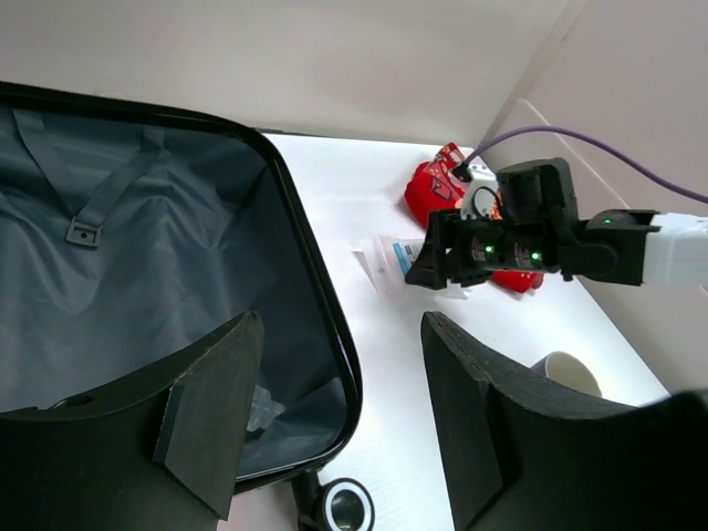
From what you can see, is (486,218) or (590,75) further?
(590,75)

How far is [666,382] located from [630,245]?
20.30 inches

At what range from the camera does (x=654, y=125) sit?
748mm

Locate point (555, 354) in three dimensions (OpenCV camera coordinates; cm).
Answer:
(24.4, 10.2, 52.9)

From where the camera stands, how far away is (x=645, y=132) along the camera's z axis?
2.496ft

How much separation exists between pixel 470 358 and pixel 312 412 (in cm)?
31.8

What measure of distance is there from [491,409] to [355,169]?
731 mm

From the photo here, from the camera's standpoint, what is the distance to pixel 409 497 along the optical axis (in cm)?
44.7

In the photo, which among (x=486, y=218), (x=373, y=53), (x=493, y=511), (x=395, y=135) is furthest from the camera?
(x=395, y=135)

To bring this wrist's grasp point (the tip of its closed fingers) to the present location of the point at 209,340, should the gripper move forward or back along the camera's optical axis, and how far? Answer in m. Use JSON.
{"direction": "back", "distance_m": 0.037}

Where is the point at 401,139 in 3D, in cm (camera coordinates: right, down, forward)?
(9.4, -28.3, 92.7)

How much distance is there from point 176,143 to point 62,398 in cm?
30.0

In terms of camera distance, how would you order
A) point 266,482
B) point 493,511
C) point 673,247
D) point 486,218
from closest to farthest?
point 493,511 → point 266,482 → point 673,247 → point 486,218

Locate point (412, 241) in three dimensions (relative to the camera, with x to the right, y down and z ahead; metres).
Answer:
(0.089, -0.049, 0.704)

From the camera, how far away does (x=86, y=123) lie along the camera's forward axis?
1.503ft

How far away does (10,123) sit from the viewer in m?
0.421

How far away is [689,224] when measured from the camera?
1.270 feet

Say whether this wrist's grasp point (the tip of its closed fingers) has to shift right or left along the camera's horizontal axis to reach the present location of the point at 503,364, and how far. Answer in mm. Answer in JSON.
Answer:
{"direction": "right", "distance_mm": 38}

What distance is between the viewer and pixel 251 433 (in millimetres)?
387

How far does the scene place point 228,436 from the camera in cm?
11.1

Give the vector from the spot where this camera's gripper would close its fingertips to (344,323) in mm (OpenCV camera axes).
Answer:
(-6, 32, 257)

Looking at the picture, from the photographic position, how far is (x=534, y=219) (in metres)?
0.447

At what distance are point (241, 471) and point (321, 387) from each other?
11.1 cm

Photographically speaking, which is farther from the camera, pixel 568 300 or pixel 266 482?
pixel 568 300

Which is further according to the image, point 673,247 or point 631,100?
point 631,100

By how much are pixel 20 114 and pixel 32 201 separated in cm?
8.6

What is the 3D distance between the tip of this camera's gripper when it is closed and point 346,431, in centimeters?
23.6
